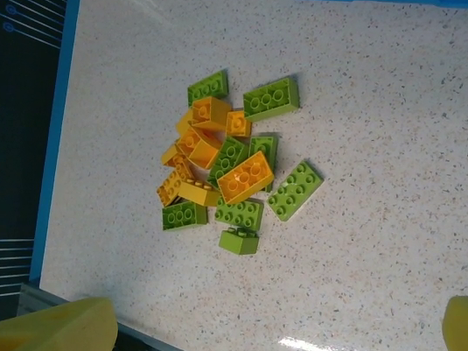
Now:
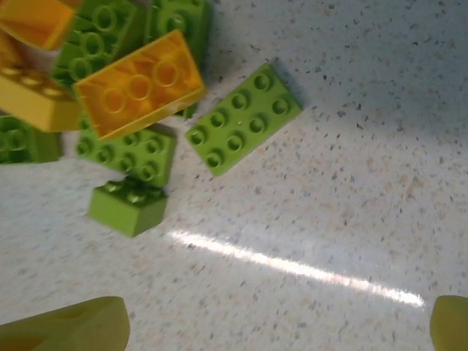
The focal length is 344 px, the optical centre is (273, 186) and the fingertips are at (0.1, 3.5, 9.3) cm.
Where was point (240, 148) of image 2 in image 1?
[292, 203]
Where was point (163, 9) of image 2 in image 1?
[256, 144]
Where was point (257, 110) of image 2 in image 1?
[299, 183]
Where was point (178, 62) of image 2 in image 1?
[261, 165]
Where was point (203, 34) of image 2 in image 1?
[274, 152]
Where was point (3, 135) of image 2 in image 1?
[182, 212]
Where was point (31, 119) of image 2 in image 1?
[196, 200]
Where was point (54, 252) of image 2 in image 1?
[199, 280]
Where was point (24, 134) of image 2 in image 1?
[191, 210]
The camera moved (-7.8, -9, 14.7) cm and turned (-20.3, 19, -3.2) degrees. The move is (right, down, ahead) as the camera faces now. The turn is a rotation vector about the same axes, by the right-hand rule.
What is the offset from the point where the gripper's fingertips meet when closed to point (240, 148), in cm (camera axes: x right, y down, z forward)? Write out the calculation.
Match in image 1: (292, 203)
Lens distortion: small
Without the rotation = (292, 203) rotated by (20.3, -19, 3.2) degrees = (175, 72)
Shift in y = 72 - 148 = -76 px
Pixels from centre = 72 - 186 = -114 px
Depth = (focal length * move down - pixels from centre * move ahead) / shift = (344 * (-9) - (-114) * 14.7) / (-76) = (-3096 - (-1675.8)) / (-76) = -1420.2 / (-76) = 18.7 cm
Right of the camera = (x - centre x) * depth / focal length = (240 - 273) * 18.7 / 344 = -1.8 cm
Down from the camera = (y - centre y) * depth / focal length = (148 - 186) * 18.7 / 344 = -2.1 cm
Offset = (right, down, depth) - fingertips = (-1.8, -2.1, 18.7) - (0.1, 3.5, 9.3) = (-1.9, -5.6, 9.4) cm
Would closing now pinch that exact spot? no
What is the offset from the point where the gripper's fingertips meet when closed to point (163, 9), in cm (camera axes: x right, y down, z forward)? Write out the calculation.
Match in image 1: (256, 144)
Lens distortion: small
Without the rotation = (256, 144) rotated by (20.3, -19, 3.2) degrees = (131, -7)
Shift in x = 131 - 163 = -32 px
Pixels from centre = 131 - 273 = -142 px
Depth = (focal length * move right - pixels from centre * move ahead) / shift = (344 * (-7.8) - (-142) * 14.7) / (-32) = (-2683.2 - (-2087.4)) / (-32) = -595.8 / (-32) = 18.6 cm
Right of the camera ≈ -6.1 cm
Down from the camera ≈ -9.7 cm
Offset = (right, down, depth) - fingertips = (-6.1, -9.7, 18.6) - (0.1, 3.5, 9.3) = (-6.2, -13.2, 9.3) cm
Would closing now pinch that exact spot? no
